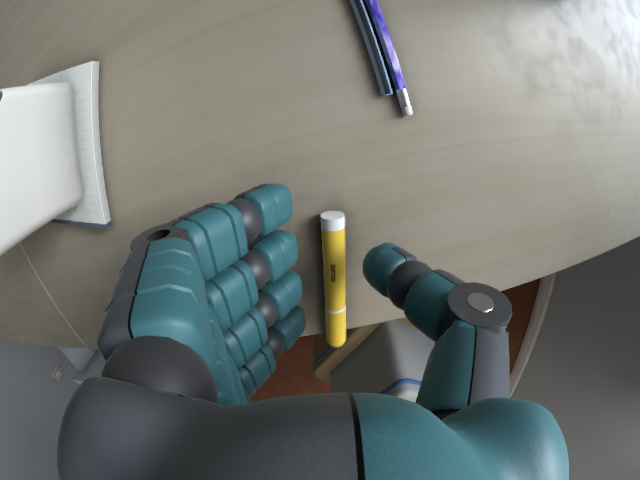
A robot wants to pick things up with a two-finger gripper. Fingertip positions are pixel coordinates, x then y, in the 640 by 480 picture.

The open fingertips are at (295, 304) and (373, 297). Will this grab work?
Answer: Yes

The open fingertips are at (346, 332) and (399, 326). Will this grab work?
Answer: No

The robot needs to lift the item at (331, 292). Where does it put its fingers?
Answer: [[310, 285], [358, 283]]

